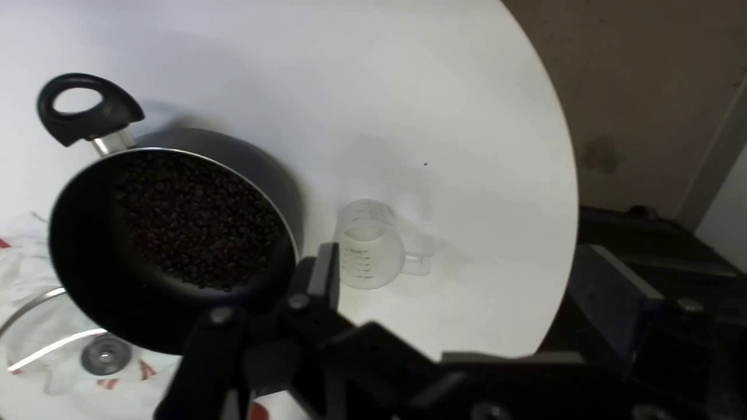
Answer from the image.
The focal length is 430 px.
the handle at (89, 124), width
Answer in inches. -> 3 in
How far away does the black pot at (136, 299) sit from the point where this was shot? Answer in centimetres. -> 52 cm
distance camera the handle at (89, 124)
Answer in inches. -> 14 in
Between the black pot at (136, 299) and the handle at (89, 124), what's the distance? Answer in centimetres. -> 24 cm
